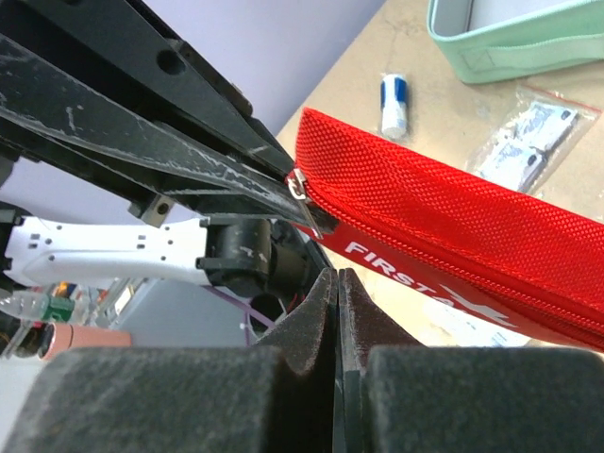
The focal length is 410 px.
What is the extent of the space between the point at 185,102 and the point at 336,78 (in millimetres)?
540

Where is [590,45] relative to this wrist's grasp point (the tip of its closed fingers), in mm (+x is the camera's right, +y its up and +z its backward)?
(239, 176, -186)

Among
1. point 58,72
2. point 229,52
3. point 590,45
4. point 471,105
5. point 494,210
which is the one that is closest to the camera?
point 494,210

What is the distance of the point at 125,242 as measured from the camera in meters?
0.45

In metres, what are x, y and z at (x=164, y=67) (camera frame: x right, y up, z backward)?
(-0.048, 0.056, -0.149)

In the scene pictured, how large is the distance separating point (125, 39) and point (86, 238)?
0.35 meters

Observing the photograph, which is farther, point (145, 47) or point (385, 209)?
point (145, 47)

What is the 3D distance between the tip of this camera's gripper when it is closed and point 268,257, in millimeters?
321

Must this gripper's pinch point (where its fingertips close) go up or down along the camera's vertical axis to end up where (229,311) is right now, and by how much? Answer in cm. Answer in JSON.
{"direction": "down", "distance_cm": 11.3}

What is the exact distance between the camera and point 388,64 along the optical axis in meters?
0.57

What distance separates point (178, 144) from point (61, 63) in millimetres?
44

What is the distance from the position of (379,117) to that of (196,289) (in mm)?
418

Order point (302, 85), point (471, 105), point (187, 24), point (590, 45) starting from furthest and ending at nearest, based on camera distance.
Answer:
point (302, 85), point (187, 24), point (471, 105), point (590, 45)

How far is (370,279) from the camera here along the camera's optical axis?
0.48m

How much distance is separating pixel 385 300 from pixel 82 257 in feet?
1.05

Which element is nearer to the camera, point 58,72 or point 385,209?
point 385,209

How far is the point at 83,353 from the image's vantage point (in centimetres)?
3.6

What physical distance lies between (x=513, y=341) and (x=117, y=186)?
0.32 meters

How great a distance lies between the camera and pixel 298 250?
1.836 ft

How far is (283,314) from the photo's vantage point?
549 millimetres

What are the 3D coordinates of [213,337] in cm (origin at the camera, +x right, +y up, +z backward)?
(-13.4, -17.1, -64.5)

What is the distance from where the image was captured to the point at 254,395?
0.03m

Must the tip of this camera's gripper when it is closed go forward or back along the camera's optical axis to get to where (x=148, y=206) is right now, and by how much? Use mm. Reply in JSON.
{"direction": "forward", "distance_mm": 50}

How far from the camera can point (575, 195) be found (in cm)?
34.8

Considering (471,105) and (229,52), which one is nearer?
(471,105)

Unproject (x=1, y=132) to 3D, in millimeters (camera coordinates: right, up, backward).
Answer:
(-98, 31, -144)

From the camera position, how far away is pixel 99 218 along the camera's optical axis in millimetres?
738
